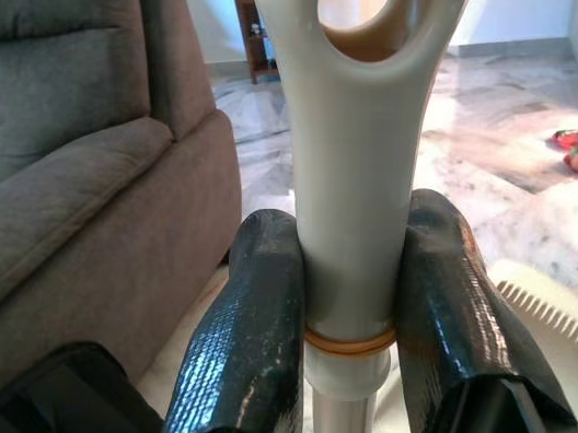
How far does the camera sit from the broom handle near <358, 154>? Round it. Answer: 7 centimetres
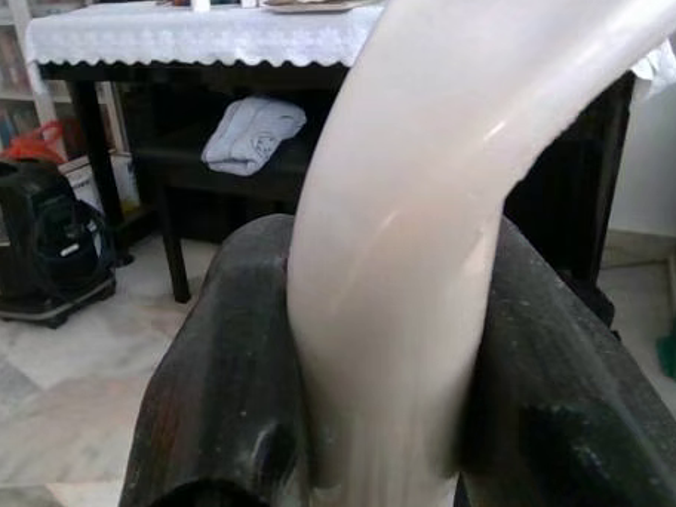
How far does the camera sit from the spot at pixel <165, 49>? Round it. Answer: 136 centimetres
